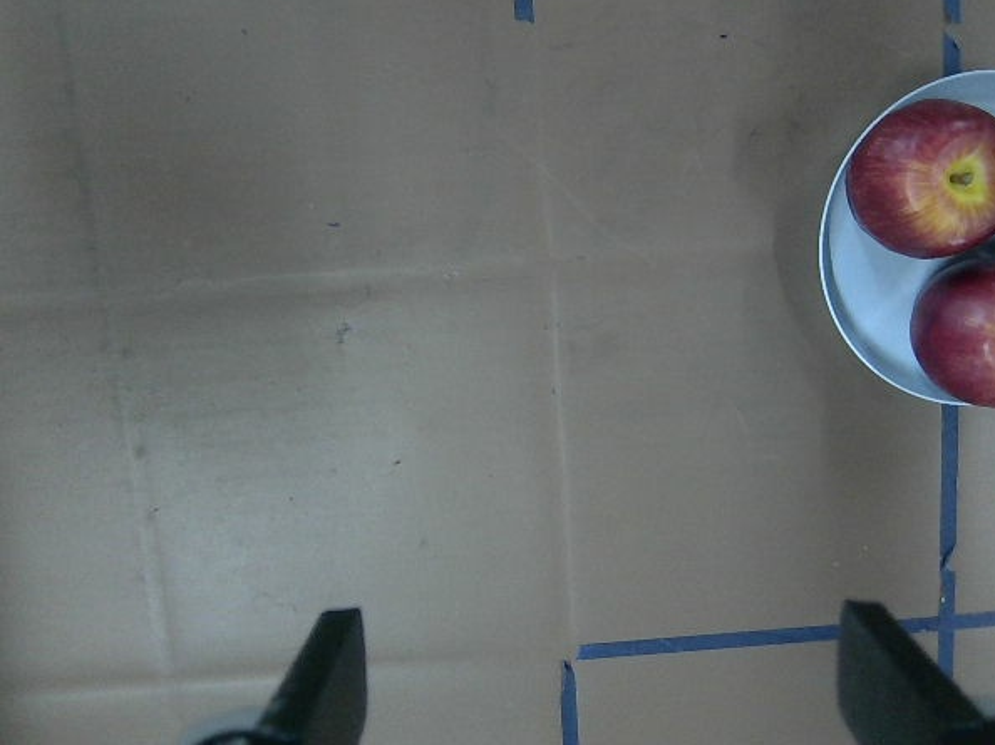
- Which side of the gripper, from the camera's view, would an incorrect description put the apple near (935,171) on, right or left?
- Left.
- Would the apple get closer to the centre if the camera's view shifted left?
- No.
